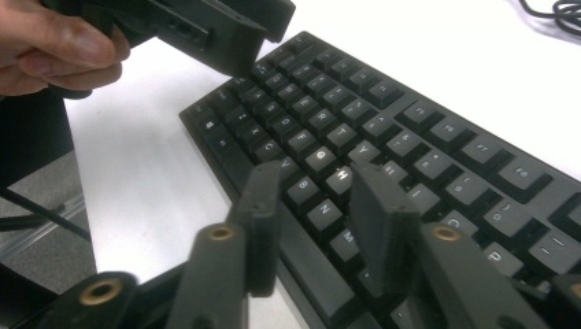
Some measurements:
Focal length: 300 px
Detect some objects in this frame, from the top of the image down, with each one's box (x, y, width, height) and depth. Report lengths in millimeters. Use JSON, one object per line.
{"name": "black keyboard", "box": [180, 32, 401, 297], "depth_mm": 193}
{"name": "black cable", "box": [0, 204, 66, 28], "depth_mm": 1031}

